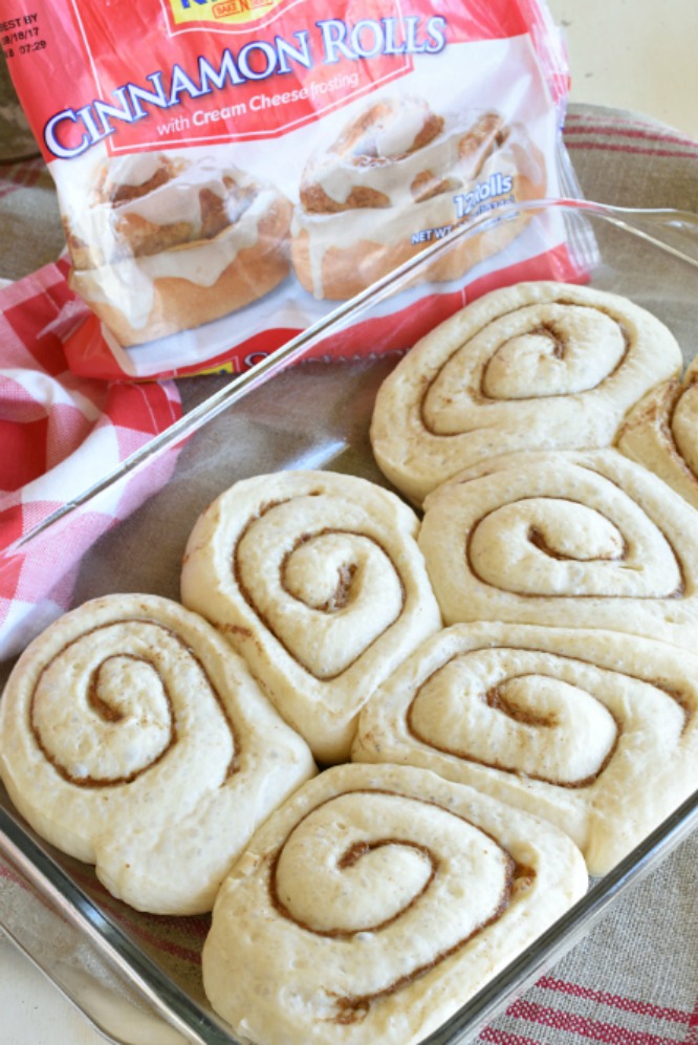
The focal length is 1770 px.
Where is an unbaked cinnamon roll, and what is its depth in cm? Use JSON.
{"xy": [518, 382], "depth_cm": 50.6}
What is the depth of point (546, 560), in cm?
46.4
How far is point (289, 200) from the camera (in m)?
0.528
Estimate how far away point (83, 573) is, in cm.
48.7
